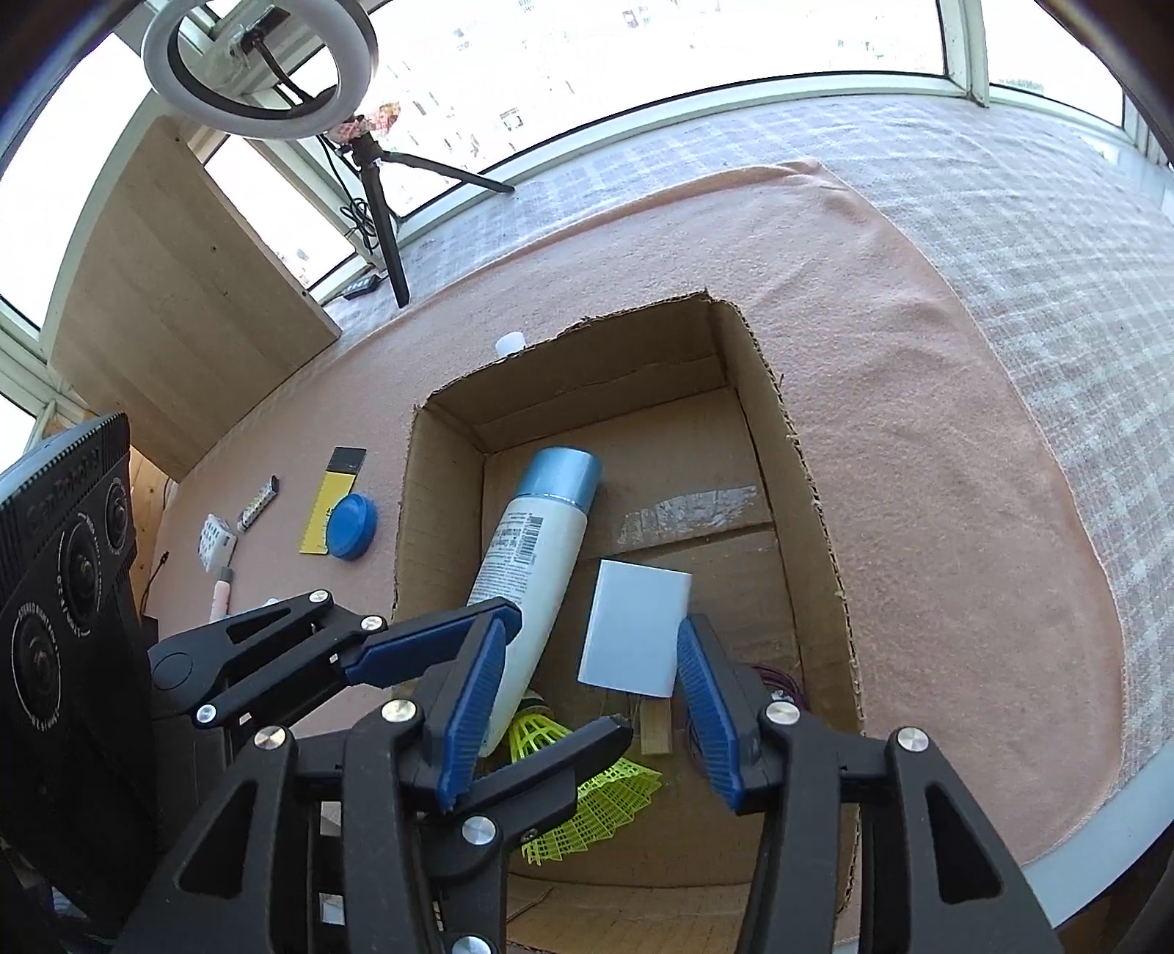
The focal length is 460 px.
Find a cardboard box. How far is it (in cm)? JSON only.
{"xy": [666, 389], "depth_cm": 22.5}
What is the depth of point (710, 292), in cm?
25.7
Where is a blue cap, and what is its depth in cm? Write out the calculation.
Pixel: (564, 475)
Endpoints: (528, 468), (597, 485)
Span in the image = √((597 - 528)² + (485 - 468)²) = 71 px
True span ≈ 3.4 cm
Distance from the camera = focal length × true span / span in the image = 460 × 3.4 / 71 = 22.0 cm
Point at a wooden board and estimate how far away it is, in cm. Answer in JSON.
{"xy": [226, 326], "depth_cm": 39.4}
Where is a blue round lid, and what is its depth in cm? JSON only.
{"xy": [352, 521], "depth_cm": 29.3}
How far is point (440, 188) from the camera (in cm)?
44.9
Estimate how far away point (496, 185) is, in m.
0.409
